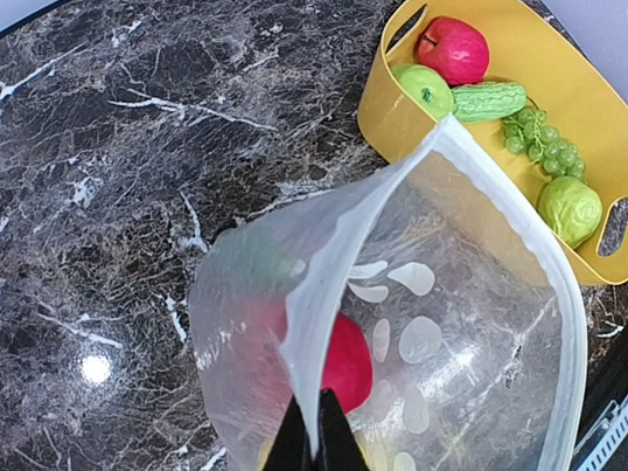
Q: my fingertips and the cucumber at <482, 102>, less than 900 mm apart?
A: Yep.
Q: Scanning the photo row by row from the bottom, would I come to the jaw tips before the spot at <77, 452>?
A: Nope.
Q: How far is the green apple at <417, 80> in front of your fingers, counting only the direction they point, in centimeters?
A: 28.1 cm.
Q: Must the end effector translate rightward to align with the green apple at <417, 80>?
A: Yep.
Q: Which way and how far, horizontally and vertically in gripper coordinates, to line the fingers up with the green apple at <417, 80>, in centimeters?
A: Right 9.4 cm, up 4.2 cm.
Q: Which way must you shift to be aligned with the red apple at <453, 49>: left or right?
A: Right.
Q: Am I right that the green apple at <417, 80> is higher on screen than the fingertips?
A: Yep.
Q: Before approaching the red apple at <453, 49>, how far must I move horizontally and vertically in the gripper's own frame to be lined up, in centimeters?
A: Right 14.6 cm, up 6.9 cm.
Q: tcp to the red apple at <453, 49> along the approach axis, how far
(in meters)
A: 0.335 m.
